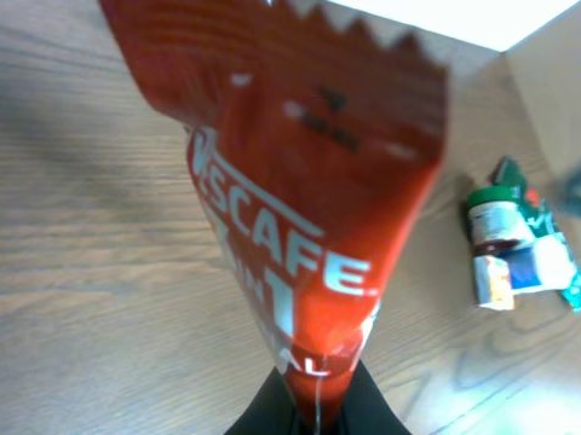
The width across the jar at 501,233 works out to 71 millimeters.
